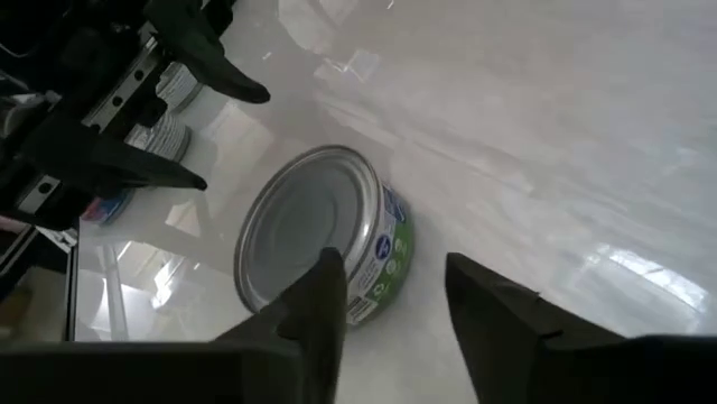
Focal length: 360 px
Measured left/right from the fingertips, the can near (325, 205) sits 2.7 cm left.
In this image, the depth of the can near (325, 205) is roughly 15.4 cm.
